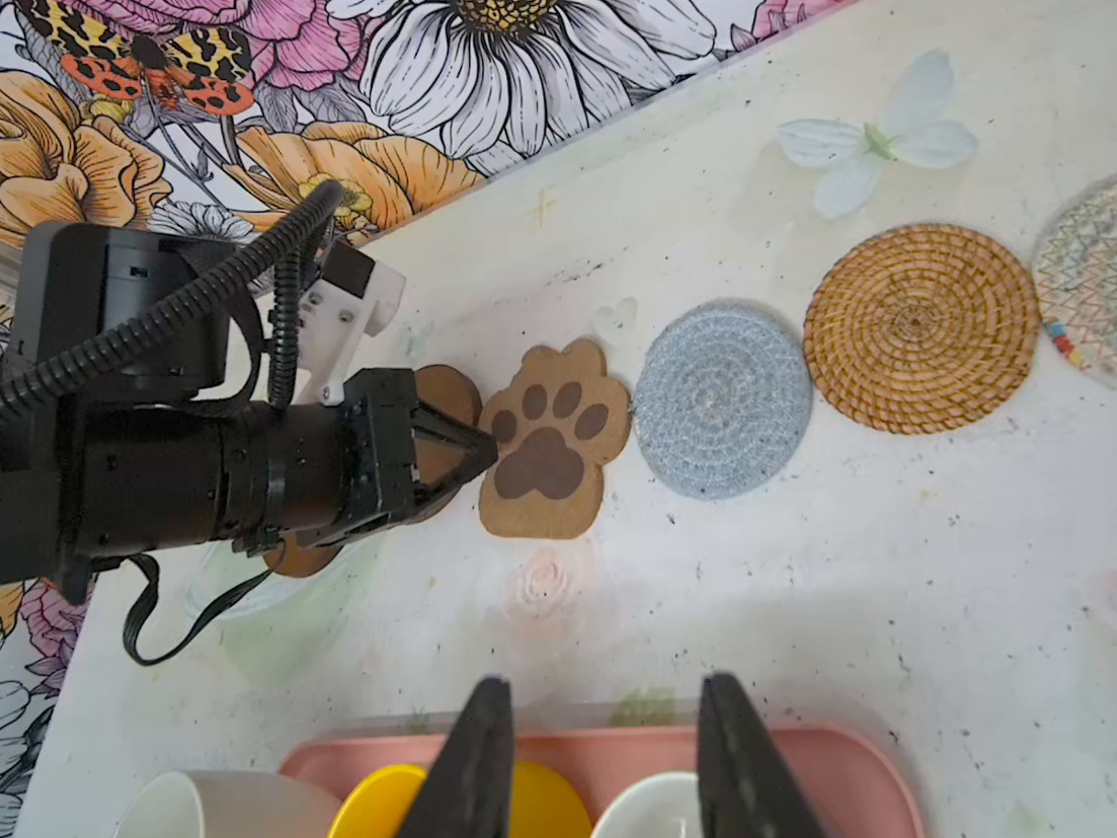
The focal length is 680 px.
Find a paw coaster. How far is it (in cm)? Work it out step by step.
Pixel: (557, 416)
Edges: (554, 538), (556, 352)
Size in the image = √((556 − 554)² + (538 − 352)²) = 186 px
Real size ≈ 11.3 cm
Depth = focal length × real size ÷ size in the image = 680 × 11.3 ÷ 186 = 41.3 cm
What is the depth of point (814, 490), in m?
0.334
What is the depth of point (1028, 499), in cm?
28.6
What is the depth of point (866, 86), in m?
0.420
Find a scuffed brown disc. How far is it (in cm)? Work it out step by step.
Pixel: (922, 323)
Edges: (921, 224), (921, 433)
Size in the image = 433 − 224 = 209 px
Real size ≈ 10.5 cm
Depth = focal length × real size ÷ size in the image = 680 × 10.5 ÷ 209 = 34.2 cm
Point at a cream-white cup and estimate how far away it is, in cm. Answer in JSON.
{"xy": [213, 834], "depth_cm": 30.8}
